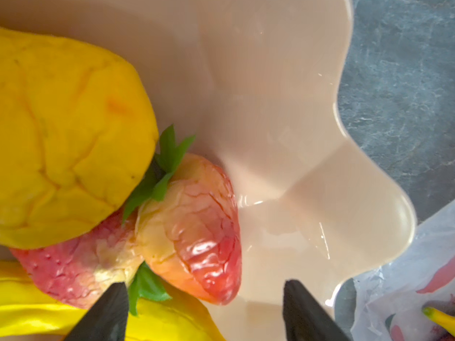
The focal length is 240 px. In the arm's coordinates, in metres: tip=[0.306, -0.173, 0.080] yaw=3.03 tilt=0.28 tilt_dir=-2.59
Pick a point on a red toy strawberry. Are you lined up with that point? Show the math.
Red toy strawberry: pixel (195, 230)
Where the gripper would land: (196, 290)
Error right in the image ≈ 0.000 m
Error up in the image ≈ 0.024 m
Image right, in the arm's axes = (cos(yaw), sin(yaw)) = (cos(3.03), sin(3.03)) = (-0.994, 0.111)
Image up, in the arm's axes = (-sin(yaw), cos(yaw)) = (-0.111, -0.994)
Move = error right · image right + error up · image up = 0.000 · (-0.994, 0.111) + 0.024 · (-0.111, -0.994) = (-0.003, -0.024) m
New position = tip + move = (0.306, -0.173) + (-0.003, -0.024) = (0.303, -0.197) m
Length of the move = √((-0.003)² + (-0.024)²) = 0.024 m
Lined up (within 0.02 m)? 0.024 ≥ 0.02, so no
